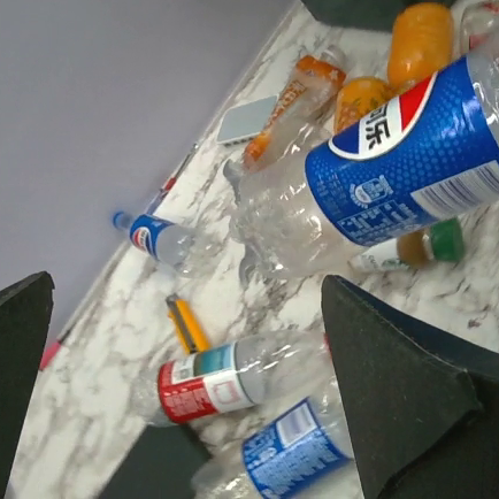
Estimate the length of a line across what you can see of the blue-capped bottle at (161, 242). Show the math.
True span ≈ 5.4 cm
Endpoints: (154, 258), (172, 222)
Apparent span = √((172 - 154)² + (258 - 222)²) = 40 px
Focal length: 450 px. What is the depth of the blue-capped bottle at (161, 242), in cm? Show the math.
Distance from the camera = focal length × true span / apparent span = 450 × 5.4 / 40 = 60.8 cm
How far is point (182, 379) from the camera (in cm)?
43.9
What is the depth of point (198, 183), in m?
0.707
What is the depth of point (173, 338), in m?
0.580
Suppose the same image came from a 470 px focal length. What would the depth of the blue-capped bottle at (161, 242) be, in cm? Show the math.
Distance from the camera = focal length × true span / apparent span = 470 × 5.4 / 40 = 63.5 cm
